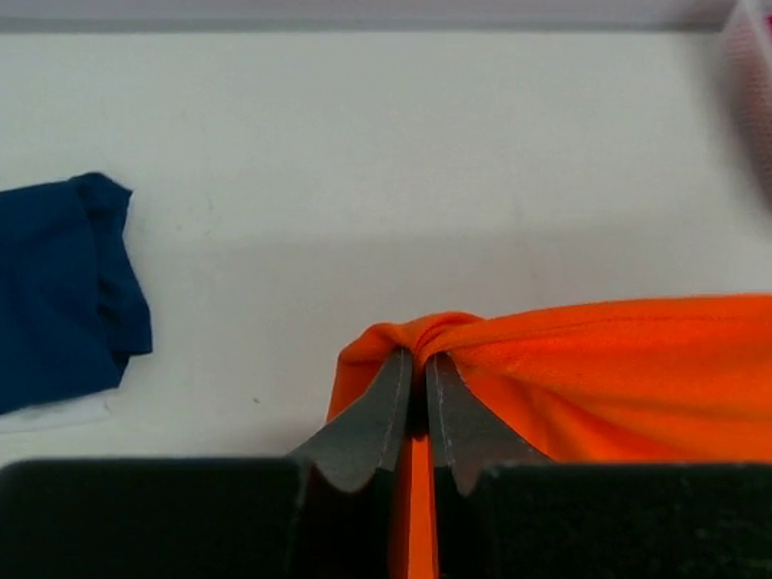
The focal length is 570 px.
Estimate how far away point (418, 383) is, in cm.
11.9
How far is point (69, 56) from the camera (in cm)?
60.8
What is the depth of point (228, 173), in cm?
59.3
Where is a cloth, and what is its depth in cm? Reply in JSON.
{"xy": [56, 317], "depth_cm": 45.5}
